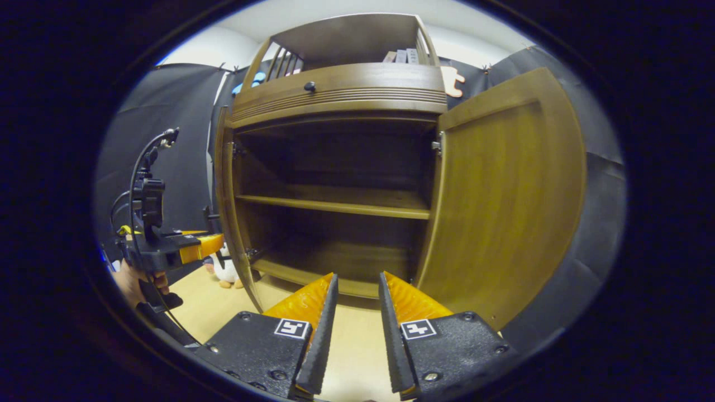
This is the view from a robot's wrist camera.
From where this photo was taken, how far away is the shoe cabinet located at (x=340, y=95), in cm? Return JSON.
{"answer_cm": 29.4}
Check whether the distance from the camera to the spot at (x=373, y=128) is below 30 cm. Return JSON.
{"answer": false}
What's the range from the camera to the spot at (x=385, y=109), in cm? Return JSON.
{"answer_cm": 28.4}
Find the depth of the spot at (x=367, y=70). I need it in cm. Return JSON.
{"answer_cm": 27.2}
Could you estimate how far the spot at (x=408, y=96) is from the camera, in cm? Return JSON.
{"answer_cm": 27.2}
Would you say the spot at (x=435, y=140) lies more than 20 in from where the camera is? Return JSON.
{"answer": false}
